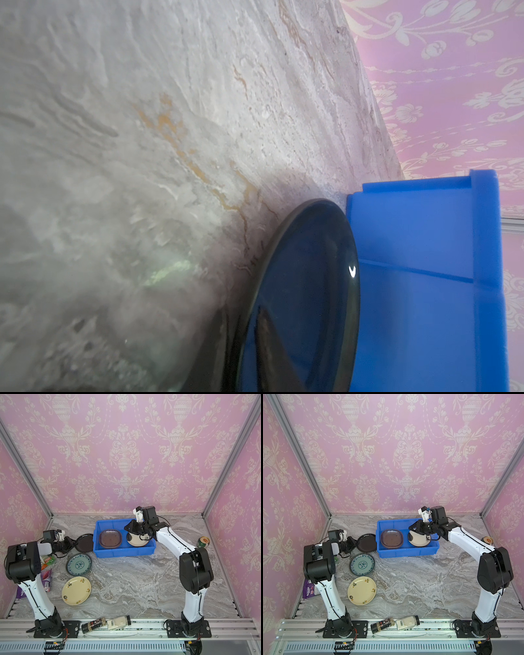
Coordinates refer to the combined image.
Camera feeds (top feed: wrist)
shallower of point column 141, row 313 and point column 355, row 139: point column 141, row 313
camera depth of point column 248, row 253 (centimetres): 11.3
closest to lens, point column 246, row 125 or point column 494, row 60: point column 246, row 125
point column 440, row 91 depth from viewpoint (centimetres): 34.6
